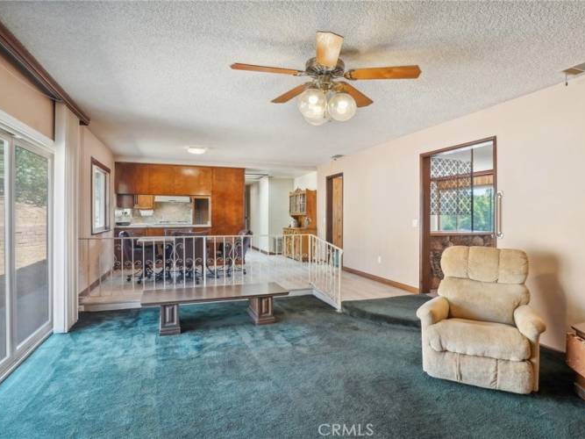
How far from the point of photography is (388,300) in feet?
15.4

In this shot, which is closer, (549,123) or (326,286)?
(549,123)

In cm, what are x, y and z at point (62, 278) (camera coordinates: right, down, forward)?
(-256, 66, 401)

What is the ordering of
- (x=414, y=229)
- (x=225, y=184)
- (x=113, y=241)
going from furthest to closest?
(x=225, y=184), (x=113, y=241), (x=414, y=229)

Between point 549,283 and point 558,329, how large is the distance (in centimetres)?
45

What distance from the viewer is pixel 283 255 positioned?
9437 millimetres

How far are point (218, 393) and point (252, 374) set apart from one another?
37cm

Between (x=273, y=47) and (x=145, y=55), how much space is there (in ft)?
3.45

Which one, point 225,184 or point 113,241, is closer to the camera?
point 113,241

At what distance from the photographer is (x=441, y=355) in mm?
2686

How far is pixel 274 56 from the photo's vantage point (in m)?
2.80

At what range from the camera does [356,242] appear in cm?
684

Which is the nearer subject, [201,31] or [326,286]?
[201,31]

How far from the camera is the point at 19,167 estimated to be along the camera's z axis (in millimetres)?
3299

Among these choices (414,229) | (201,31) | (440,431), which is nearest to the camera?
(440,431)

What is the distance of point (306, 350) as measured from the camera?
11.1 feet

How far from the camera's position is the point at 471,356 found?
2.57 metres

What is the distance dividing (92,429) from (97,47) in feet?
8.78

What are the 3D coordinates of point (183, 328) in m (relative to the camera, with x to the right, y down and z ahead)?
(-1.27, 1.29, 4.13)

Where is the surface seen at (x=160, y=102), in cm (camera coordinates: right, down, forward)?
(-148, -133, 398)

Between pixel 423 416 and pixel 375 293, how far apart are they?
297 centimetres

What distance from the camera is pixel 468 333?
260 cm

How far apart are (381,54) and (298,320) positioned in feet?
10.4
